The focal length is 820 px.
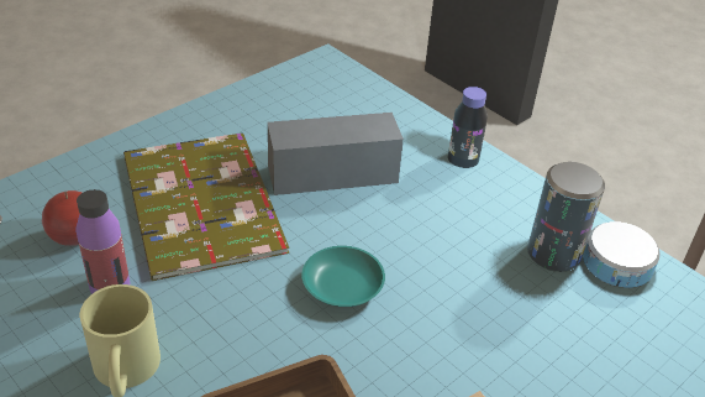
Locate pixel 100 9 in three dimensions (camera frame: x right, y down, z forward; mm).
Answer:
(-832, -624, 2716)

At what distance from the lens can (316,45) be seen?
261.5cm

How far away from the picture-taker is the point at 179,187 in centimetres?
104.2

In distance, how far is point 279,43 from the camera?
2609 millimetres

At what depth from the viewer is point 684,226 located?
2.04 m

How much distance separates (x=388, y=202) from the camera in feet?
3.46

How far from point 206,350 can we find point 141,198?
0.828 ft

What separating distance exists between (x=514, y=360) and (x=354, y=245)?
0.24 m

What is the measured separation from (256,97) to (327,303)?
437 millimetres

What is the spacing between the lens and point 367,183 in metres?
1.07

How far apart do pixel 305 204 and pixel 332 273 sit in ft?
0.42

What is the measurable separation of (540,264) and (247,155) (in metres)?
0.41

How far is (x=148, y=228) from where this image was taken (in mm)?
983

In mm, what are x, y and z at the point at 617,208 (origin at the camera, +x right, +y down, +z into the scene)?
(680, 25, 2081)

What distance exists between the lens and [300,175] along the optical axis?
1041 millimetres

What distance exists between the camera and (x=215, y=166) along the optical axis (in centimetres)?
107.8

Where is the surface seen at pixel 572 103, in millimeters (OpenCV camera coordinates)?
(658, -285, 2438)
